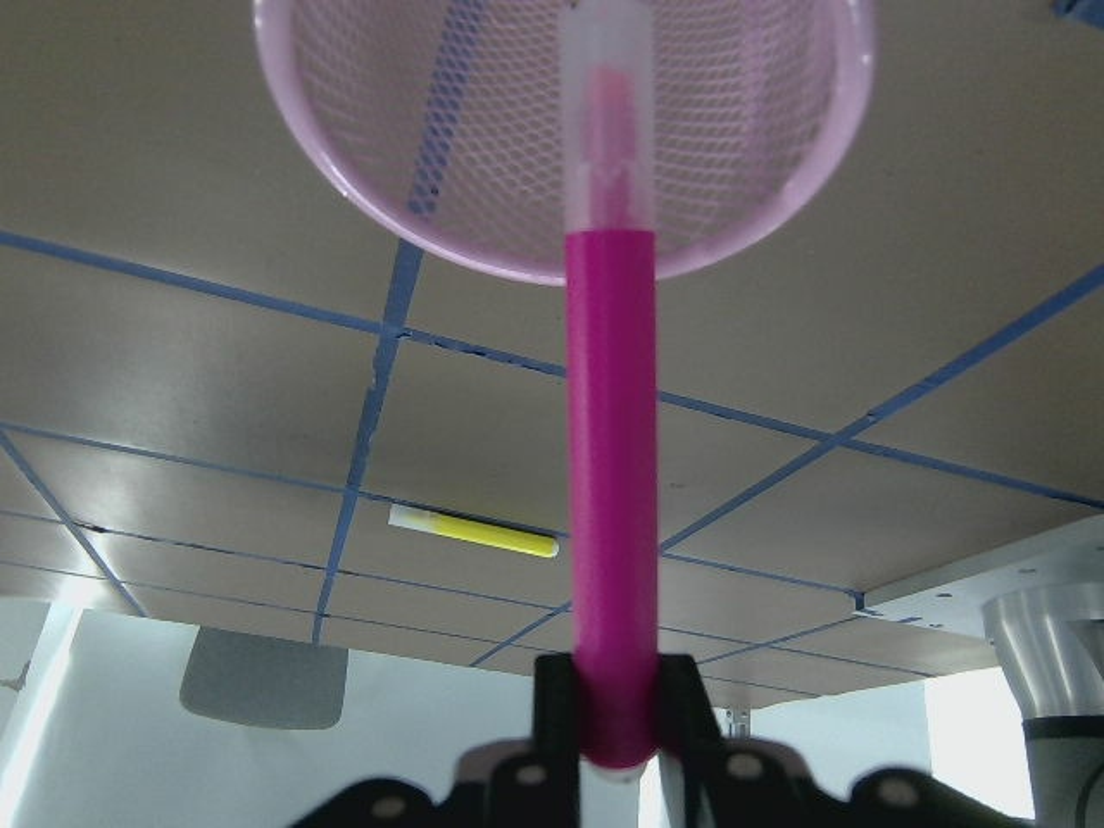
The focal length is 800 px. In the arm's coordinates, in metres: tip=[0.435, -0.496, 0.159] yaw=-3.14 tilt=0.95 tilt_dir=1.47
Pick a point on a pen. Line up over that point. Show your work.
Pen: at (611, 483)
Going straight down, the gripper lands at: (661, 118)
Gap right in the image ~ -0.005 m
Gap up in the image ~ 0.046 m (measured parallel to the ground, though from here the point appears below the landing spot)
Image right, in the arm's axes = (cos(yaw), sin(yaw)) = (cos(-3.14), sin(-3.14)) = (-1.000, -0.002)
Image up, in the arm's axes = (-sin(yaw), cos(yaw)) = (0.002, -1.000)
Move = gap right * image right + gap up * image up = -0.005 * (-1.000, -0.002) + 0.046 * (0.002, -1.000) = (0.005, -0.046) m
New position = tip + move = (0.435, -0.496) + (0.005, -0.046) = (0.440, -0.542) m
Length of the move = sqrt(0.005**2 + (-0.046)**2) = 0.046 m
Lined up before the move (within 0.02 m)? 0.046 >= 0.02, so no
